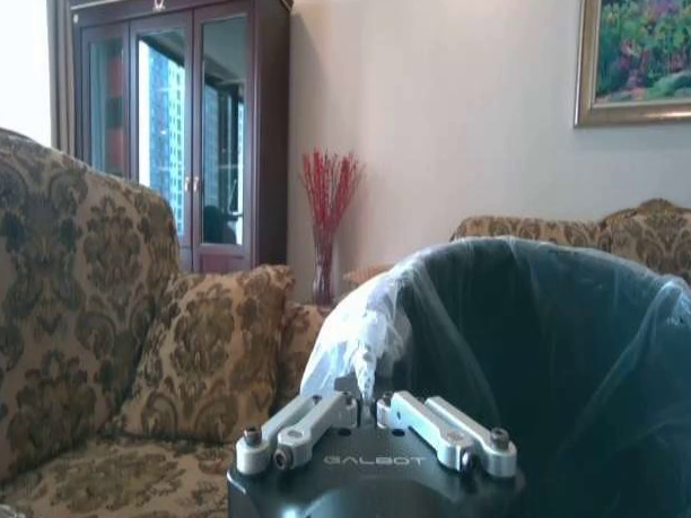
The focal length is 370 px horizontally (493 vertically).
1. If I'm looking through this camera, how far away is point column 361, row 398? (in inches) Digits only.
7.5
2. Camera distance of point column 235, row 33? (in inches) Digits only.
90.5
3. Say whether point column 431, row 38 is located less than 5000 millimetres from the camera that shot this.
yep
